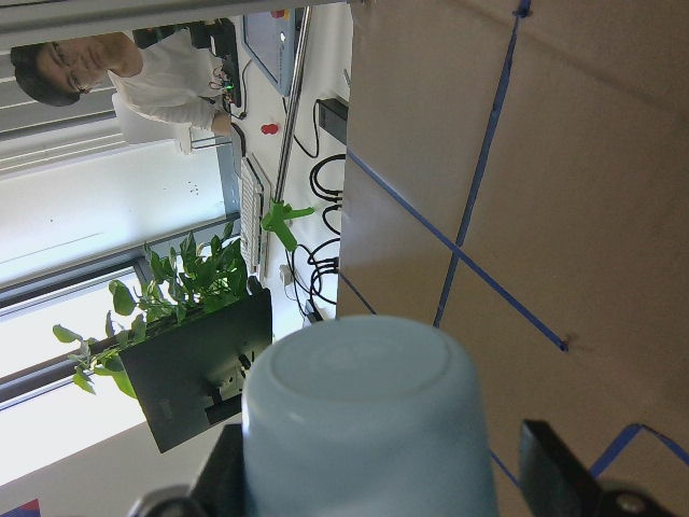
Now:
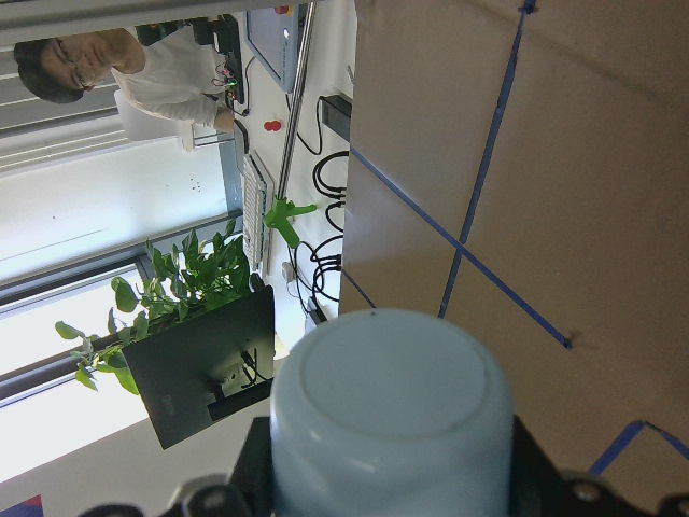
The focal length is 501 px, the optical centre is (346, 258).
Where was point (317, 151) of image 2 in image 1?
[313, 154]
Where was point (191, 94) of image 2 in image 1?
[188, 97]
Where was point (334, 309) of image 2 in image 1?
[331, 312]
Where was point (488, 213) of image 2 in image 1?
[484, 216]
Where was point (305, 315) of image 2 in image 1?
[303, 317]
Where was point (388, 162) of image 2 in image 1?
[384, 165]
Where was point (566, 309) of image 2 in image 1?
[563, 312]
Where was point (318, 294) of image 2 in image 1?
[315, 297]
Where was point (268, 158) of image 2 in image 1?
[265, 161]
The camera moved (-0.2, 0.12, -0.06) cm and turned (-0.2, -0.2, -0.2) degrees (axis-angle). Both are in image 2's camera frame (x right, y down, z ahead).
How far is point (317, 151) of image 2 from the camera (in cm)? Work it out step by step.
Match in image 1: (313, 154)
Lens distortion: small
Without the rotation = (313, 154) rotated by (0.2, 0.2, 0.2) degrees = (315, 152)
Disparity in x = 315 - 317 = -2 px, too small to triangulate
Estimated depth ~ 95.4 cm
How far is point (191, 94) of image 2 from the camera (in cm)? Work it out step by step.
Match in image 1: (188, 97)
Lens distortion: small
Without the rotation = (188, 97) rotated by (0.2, 0.2, 0.2) degrees = (190, 95)
Disparity in x = 190 - 191 = -1 px, too small to triangulate
Estimated depth ~ 156.8 cm
